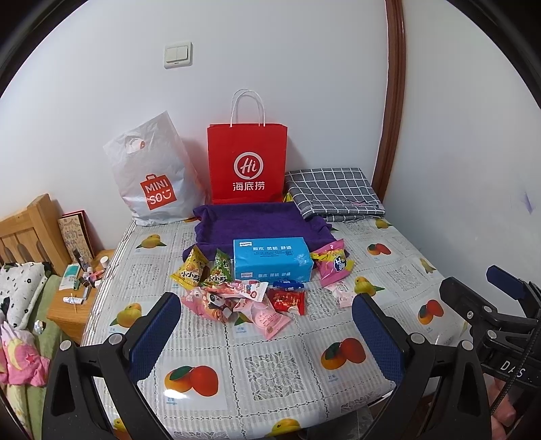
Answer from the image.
Q1. Let me know the depth of point (160, 81). Give it in centimeters.
A1. 44.0

Q2. Let me know the depth of point (352, 337). Give it in centimeters.
A2. 31.0

Q3. Let me know the depth of point (253, 403). Give it in centimeters.
A3. 21.7

Q4. Let me know the depth of point (366, 347). Give it in centimeters.
A4. 29.2

Q5. Let me know the depth of point (191, 273). Give it in centimeters.
A5. 38.6

Q6. Let me know the depth of point (320, 121). Give it in centimeters.
A6. 63.4

Q7. Distance between point (253, 403) and point (258, 338) please
Give it in centimeters.
A7. 11.2

